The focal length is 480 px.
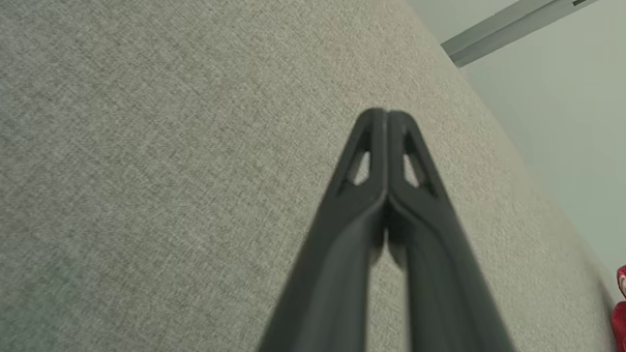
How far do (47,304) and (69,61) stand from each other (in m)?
0.079

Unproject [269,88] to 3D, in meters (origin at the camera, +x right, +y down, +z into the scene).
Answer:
(-0.021, -0.043, 0.231)

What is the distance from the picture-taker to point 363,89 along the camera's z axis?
289 mm

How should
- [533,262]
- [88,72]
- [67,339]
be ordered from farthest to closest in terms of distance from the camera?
[533,262]
[88,72]
[67,339]

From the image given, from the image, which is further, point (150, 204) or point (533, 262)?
point (533, 262)

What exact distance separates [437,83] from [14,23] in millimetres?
304

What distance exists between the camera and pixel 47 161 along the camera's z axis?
0.158m

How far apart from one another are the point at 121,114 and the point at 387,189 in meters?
0.129

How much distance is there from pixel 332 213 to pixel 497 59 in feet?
2.612

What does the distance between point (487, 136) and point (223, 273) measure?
0.317 metres

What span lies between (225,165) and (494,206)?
9.90 inches

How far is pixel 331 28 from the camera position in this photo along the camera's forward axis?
0.287 meters

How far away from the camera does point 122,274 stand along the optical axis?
0.166 meters

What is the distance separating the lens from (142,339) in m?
0.166

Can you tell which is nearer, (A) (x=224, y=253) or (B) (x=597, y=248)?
(A) (x=224, y=253)

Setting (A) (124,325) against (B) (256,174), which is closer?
(A) (124,325)

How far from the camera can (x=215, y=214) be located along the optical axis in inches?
7.60

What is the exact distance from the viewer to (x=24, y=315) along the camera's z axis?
147 mm

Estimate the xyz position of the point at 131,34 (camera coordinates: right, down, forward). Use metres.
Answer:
(-0.071, -0.056, 0.188)

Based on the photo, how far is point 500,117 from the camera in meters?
0.860

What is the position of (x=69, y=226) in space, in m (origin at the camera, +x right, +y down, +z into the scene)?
(-0.074, 0.015, 0.158)

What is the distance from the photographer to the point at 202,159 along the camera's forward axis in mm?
195

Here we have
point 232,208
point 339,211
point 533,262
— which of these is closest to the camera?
point 339,211
